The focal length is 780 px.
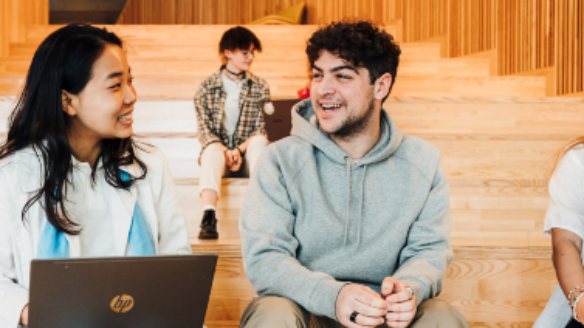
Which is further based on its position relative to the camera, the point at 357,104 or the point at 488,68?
the point at 488,68

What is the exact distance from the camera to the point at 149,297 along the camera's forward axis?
3.95 ft

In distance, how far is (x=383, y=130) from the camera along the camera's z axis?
1646mm

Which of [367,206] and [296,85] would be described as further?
[296,85]

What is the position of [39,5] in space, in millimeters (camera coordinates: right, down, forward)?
(-1839, -1154, 5872)

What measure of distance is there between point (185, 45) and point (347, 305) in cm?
424

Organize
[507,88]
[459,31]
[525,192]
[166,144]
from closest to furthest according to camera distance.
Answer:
[525,192]
[166,144]
[507,88]
[459,31]

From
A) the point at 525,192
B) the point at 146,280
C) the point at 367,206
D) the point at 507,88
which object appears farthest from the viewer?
the point at 507,88

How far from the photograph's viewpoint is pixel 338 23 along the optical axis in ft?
5.29

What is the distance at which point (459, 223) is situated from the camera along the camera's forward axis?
237 cm

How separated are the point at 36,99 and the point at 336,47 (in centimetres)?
59

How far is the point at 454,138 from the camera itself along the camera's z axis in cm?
273

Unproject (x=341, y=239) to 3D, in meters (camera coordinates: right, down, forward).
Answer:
(0.10, 0.15, 1.56)

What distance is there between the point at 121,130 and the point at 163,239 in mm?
222

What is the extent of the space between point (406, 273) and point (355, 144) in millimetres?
302

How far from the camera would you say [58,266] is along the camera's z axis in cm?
112

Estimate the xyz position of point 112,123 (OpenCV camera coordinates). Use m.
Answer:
(-0.33, -0.07, 1.47)

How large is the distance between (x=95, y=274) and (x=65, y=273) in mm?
41

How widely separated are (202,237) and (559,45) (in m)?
2.66

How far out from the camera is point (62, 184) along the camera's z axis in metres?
1.43

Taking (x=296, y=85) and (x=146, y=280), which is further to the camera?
(x=296, y=85)

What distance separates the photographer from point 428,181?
158 centimetres

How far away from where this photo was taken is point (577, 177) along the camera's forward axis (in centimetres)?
157
